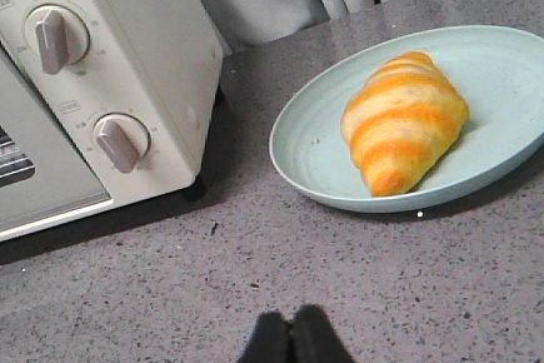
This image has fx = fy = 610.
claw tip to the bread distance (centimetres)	27.5
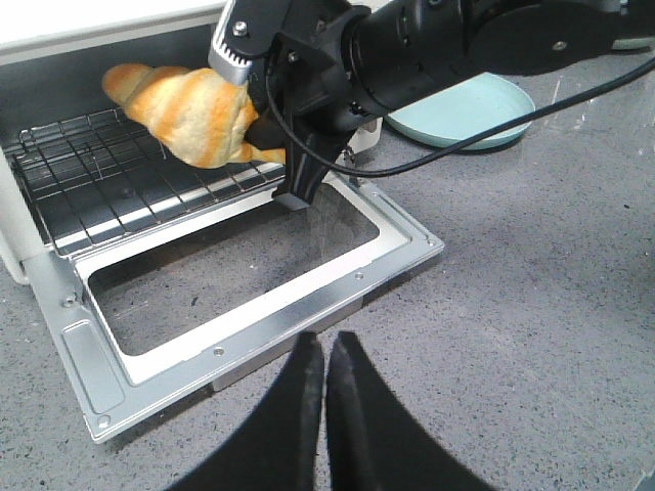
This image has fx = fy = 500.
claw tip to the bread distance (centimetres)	28.4
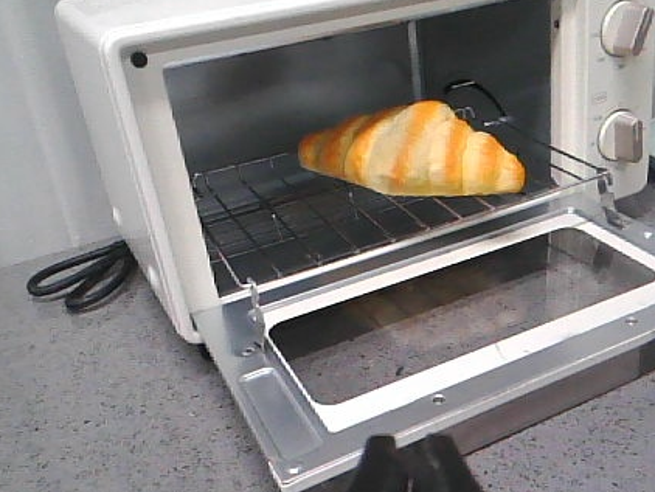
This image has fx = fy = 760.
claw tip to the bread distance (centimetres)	36.6
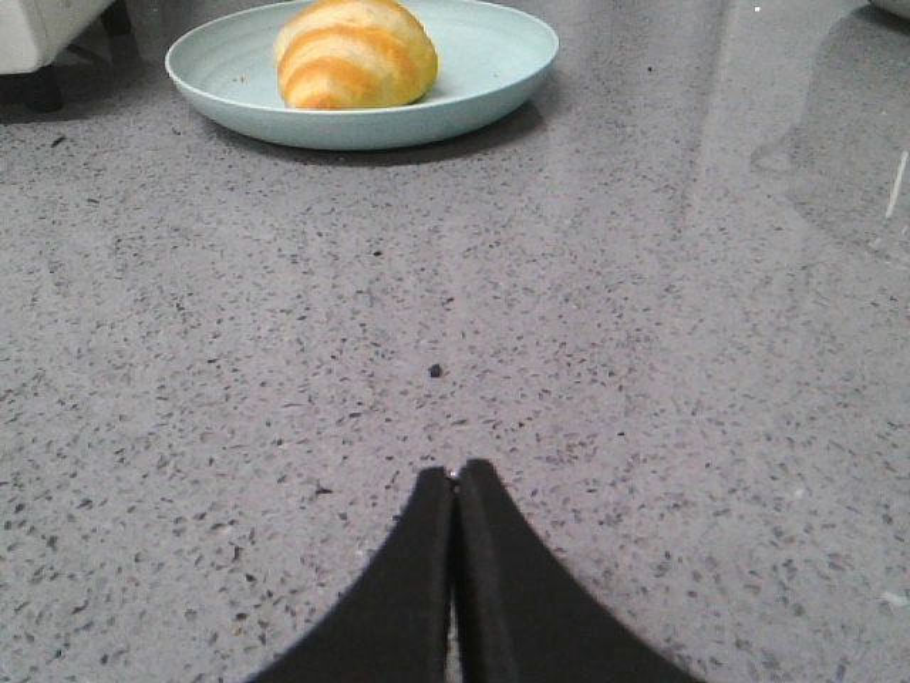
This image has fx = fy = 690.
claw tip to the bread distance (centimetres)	26.5
